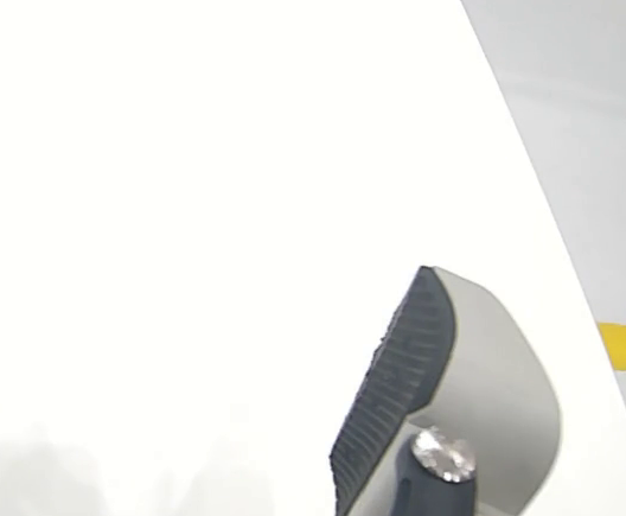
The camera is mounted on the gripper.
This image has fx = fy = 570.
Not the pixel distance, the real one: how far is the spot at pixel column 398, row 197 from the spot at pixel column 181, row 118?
10.9 centimetres
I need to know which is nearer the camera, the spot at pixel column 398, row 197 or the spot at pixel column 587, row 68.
the spot at pixel column 398, row 197
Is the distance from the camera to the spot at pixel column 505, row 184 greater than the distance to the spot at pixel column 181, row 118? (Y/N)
Y
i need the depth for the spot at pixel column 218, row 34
31.6 centimetres
